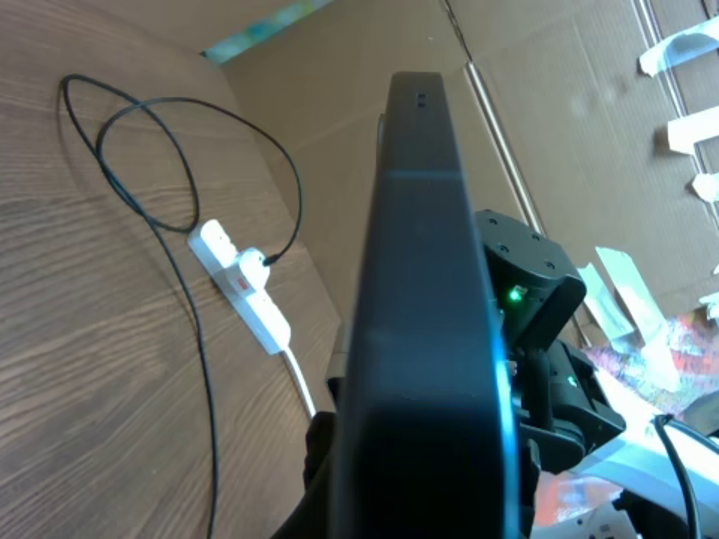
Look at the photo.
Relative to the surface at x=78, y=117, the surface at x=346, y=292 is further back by 19.4 inches.
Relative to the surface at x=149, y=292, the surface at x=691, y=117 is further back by 12.2 inches.
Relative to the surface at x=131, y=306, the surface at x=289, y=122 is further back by 19.3 inches.
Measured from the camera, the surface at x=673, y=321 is 36.2 inches away.
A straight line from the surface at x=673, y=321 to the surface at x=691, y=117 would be 15.1 inches long.
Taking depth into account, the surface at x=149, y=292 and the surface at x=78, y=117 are 8.0 inches apart.
